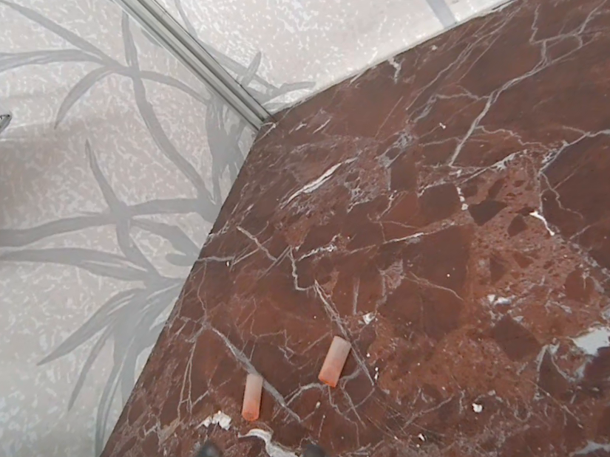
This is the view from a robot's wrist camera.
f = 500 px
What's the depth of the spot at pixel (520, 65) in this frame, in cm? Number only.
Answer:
48.5
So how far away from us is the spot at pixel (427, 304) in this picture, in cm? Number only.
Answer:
41.1
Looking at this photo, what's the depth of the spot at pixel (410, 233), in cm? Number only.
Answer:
46.6
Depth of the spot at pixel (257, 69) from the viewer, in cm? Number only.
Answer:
83.9
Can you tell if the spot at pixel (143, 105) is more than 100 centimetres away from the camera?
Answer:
no
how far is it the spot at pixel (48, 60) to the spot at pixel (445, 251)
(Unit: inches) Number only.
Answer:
24.2
